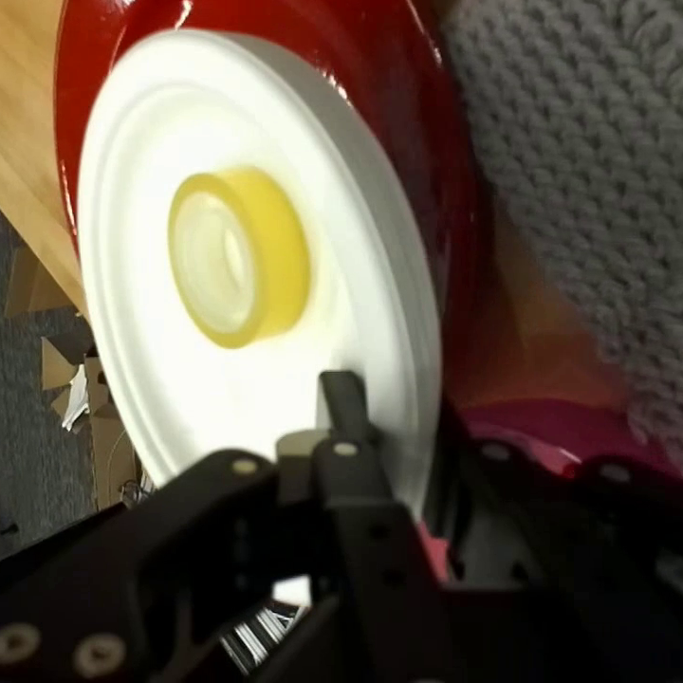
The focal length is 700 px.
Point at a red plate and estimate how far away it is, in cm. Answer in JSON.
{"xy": [366, 41], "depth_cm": 21.8}
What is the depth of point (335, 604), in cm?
9.0
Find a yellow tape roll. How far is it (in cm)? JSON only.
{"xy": [236, 238], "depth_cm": 18.7}
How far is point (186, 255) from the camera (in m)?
0.203
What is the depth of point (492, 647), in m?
0.084
